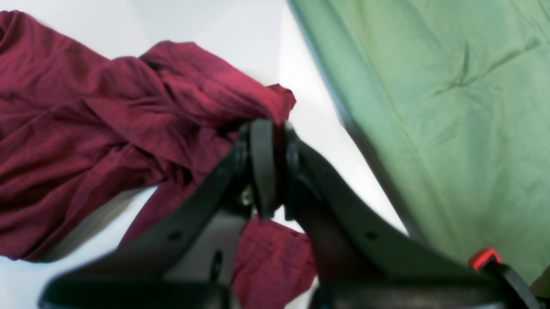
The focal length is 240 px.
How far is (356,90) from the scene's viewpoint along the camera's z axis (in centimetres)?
25.0

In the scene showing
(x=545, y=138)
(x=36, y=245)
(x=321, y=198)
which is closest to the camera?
(x=321, y=198)

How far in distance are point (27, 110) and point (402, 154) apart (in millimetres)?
359

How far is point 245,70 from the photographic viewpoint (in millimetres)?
259

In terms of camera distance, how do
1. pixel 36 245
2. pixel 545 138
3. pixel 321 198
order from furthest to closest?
pixel 545 138, pixel 36 245, pixel 321 198

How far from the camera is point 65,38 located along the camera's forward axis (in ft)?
0.74

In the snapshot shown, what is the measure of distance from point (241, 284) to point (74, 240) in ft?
0.48

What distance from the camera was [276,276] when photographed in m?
0.20

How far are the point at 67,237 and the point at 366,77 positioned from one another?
12.58 inches

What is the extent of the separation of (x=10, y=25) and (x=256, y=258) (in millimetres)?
321

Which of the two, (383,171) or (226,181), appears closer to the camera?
(226,181)

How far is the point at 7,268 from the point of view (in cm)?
19.5

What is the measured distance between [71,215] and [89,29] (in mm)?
205

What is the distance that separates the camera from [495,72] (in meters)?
0.27

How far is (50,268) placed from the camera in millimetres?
193

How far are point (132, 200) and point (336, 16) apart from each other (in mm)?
287

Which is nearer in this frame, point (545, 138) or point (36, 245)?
point (36, 245)

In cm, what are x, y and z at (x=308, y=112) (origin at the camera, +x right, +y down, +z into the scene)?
(3.4, -4.5, 25.0)

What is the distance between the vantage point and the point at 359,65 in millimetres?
257

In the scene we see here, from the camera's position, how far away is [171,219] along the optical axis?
0.06m

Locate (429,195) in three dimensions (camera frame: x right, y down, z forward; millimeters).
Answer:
(149, 39, 227)

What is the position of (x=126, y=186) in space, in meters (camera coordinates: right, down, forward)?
(-0.131, 0.028, 0.205)

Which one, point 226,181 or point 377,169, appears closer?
point 226,181
